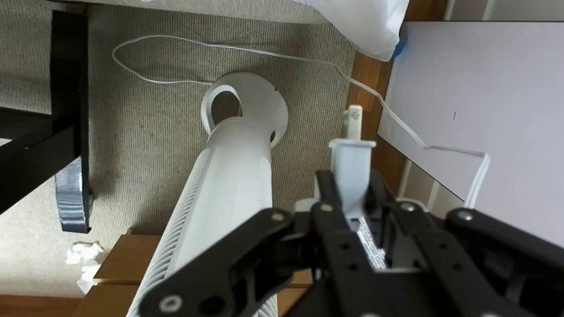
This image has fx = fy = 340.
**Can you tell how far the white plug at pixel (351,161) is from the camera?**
15.4 cm.

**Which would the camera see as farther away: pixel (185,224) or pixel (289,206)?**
Pixel (289,206).

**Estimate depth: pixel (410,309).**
8.2 cm.

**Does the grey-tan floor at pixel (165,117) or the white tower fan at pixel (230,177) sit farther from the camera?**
The grey-tan floor.

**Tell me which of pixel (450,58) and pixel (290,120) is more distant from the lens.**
Pixel (290,120).

